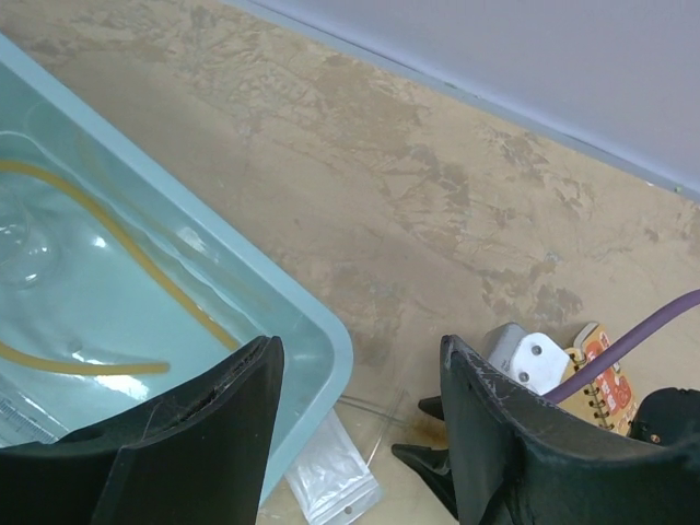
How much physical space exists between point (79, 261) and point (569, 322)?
1.500 feet

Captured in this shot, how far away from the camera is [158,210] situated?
0.294 metres

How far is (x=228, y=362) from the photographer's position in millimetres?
116

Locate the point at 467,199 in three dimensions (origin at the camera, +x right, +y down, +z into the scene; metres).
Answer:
(0.122, -0.065, 0.479)

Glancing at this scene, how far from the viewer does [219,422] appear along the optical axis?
9.1 cm

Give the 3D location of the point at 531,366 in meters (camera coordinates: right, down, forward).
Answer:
(0.103, 0.059, 0.259)

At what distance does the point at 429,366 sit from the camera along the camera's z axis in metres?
0.429

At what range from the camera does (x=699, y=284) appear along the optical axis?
553 millimetres

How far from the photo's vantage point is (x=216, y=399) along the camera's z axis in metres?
0.092

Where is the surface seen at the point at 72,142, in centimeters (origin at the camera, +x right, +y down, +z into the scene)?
(-16.1, -7.0, 28.4)

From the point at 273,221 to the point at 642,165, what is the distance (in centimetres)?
47.0

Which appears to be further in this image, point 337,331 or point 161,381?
point 161,381

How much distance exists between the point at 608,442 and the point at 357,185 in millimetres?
396

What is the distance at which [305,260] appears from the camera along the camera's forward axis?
417mm

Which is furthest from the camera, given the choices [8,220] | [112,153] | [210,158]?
[210,158]

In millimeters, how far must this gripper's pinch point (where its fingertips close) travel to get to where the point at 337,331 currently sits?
116

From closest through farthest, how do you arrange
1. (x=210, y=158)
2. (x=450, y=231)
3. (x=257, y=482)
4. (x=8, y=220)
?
(x=257, y=482) < (x=8, y=220) < (x=210, y=158) < (x=450, y=231)

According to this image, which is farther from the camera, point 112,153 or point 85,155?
point 85,155

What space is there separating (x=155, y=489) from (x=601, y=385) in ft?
1.557

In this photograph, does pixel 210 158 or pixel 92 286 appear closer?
pixel 92 286

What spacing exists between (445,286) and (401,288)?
46 millimetres

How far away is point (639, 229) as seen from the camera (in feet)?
1.779

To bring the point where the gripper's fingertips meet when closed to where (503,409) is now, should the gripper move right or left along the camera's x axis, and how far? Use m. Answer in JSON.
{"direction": "right", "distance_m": 0.025}

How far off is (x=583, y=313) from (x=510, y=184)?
0.162 m

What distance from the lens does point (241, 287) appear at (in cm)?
31.0

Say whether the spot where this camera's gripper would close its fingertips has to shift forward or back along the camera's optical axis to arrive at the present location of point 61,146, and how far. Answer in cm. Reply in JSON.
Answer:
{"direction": "forward", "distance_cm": 16.0}

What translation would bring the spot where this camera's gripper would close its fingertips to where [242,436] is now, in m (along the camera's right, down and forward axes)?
(-0.027, 0.012, -0.043)
